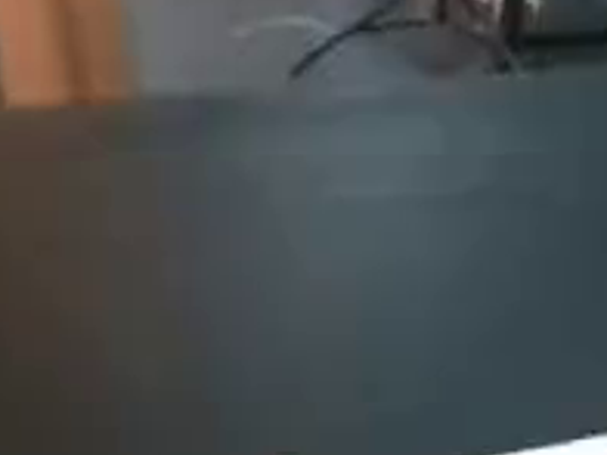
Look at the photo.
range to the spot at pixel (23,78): 116.4 centimetres
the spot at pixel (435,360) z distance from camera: 39.1 centimetres
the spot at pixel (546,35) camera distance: 261.4 centimetres
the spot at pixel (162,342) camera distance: 40.2 centimetres
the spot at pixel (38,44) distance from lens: 113.4 centimetres
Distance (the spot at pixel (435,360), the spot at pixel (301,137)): 18.5 centimetres
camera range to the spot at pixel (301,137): 53.9 centimetres
